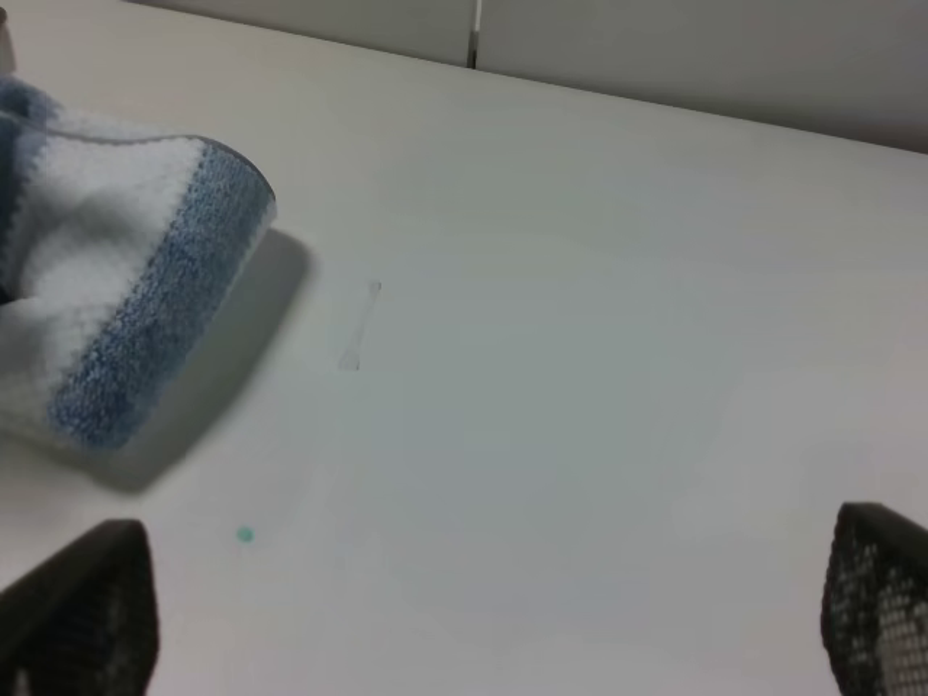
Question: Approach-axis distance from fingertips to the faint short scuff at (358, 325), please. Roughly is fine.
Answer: 36 centimeters.

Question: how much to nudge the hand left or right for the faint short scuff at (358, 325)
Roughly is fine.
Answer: Left: 6 centimeters.

